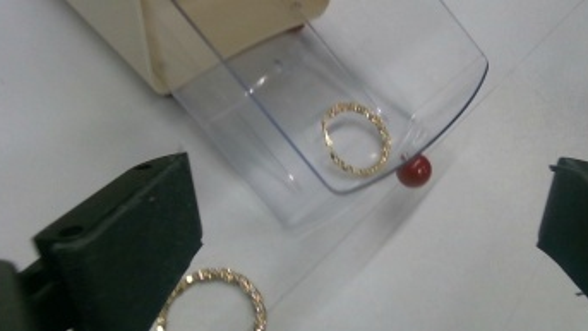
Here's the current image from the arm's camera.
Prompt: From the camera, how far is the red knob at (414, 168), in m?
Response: 0.179 m

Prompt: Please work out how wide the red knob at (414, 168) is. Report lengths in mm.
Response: 16 mm

